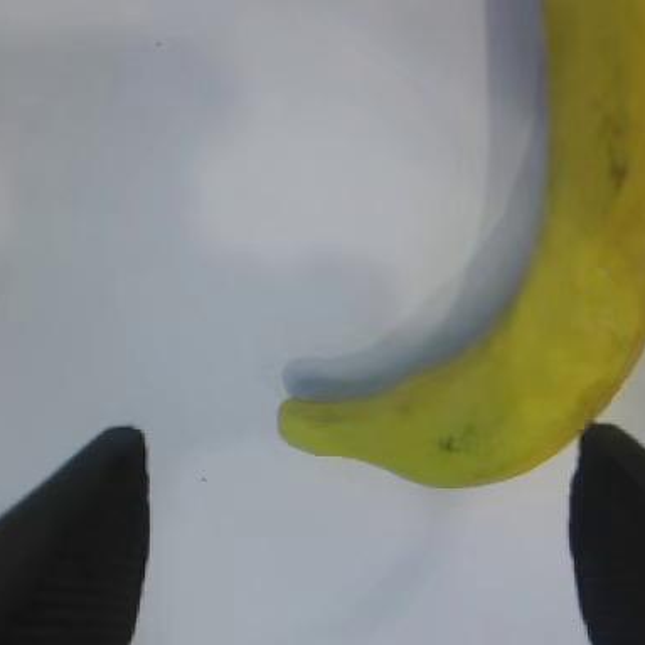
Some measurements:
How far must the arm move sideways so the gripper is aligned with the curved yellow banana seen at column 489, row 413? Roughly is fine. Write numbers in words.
right three centimetres
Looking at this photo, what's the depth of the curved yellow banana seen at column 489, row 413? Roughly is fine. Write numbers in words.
twenty centimetres
